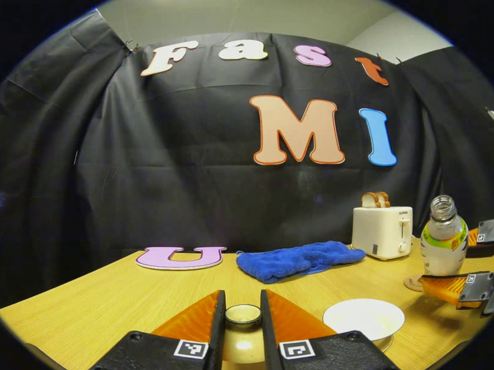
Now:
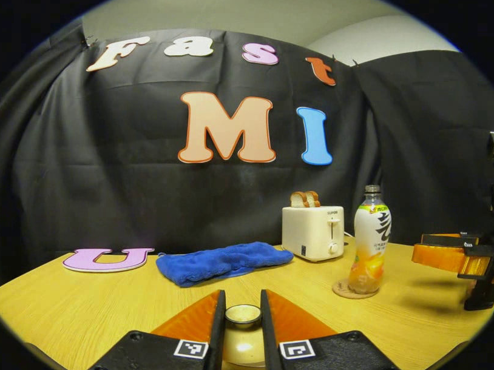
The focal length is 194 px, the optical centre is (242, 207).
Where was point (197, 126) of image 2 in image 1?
[269, 129]
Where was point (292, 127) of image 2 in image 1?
[357, 129]
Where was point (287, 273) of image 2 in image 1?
[361, 270]
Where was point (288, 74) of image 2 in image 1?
[344, 75]
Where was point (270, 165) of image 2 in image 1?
[340, 167]
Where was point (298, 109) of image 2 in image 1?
[360, 110]
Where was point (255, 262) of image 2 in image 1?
[332, 260]
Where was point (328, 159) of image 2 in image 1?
[393, 160]
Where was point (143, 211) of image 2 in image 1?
[219, 211]
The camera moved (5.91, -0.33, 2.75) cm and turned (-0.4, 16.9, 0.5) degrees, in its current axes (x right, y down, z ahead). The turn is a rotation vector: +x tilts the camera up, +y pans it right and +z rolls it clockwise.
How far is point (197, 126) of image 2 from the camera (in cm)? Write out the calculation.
In image 1: (269, 129)
Lens distortion: too large to triangulate
Depth by eye ≈ 60.8 cm
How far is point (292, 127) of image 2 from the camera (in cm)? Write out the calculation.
In image 1: (357, 129)
Lens distortion: too large to triangulate
Depth by eye ≈ 70.9 cm
